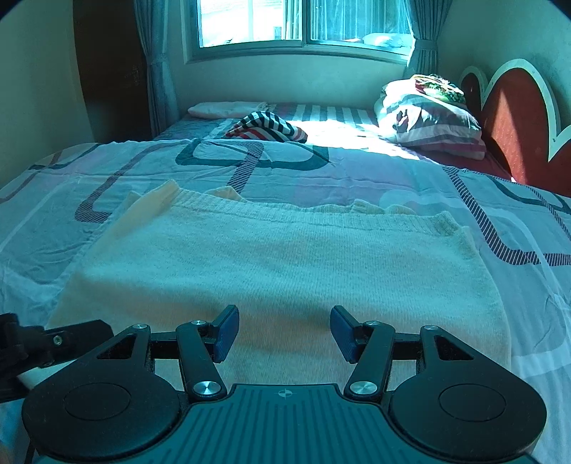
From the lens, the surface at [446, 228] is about 24.5 cm away.
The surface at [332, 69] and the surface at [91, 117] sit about 227.7 cm from each other.
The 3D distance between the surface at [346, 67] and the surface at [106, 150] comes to 166.4 cm.
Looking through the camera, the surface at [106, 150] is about 47.7 cm away.
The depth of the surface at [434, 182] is 34.6 cm.
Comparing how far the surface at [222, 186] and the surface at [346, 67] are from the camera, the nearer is the surface at [222, 186].
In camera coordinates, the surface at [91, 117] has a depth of 189.1 cm.
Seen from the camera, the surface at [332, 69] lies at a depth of 152.8 cm.
